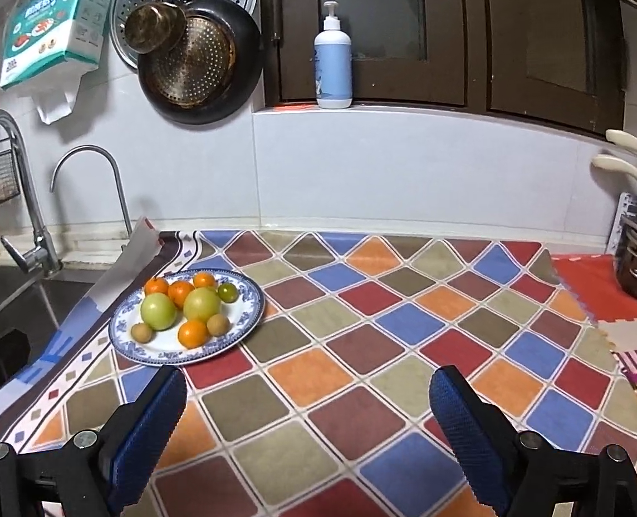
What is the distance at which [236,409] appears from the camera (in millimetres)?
305

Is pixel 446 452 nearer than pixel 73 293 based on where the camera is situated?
Yes

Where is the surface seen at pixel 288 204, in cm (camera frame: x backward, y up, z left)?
(-59.6, 9.5, 5.2)

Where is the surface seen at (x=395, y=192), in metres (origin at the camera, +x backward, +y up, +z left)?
(-0.566, 0.113, -0.131)

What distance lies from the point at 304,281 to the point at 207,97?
332mm

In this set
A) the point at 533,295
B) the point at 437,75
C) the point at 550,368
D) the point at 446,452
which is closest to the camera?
the point at 446,452

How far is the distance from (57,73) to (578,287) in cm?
99.7

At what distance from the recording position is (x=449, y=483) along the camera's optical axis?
0.735 feet

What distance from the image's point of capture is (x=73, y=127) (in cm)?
55.2

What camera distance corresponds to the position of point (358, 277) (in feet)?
1.747

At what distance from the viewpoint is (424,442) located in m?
0.266

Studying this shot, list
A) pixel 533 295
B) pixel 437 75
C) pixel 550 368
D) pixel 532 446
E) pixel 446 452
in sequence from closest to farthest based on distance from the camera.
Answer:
pixel 532 446, pixel 446 452, pixel 550 368, pixel 533 295, pixel 437 75

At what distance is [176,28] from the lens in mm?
408

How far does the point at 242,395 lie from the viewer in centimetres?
32.2

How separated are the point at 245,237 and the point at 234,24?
365 millimetres

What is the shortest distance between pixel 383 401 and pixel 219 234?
0.419 metres

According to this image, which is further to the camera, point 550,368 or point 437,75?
point 437,75

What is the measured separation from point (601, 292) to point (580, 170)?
23.0 centimetres

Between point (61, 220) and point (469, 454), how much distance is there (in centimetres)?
89.6

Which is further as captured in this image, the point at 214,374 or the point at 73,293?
the point at 73,293

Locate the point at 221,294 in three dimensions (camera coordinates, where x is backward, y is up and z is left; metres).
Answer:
(-0.462, -0.050, 0.135)

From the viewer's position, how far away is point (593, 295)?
45.6cm

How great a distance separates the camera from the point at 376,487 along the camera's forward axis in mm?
229
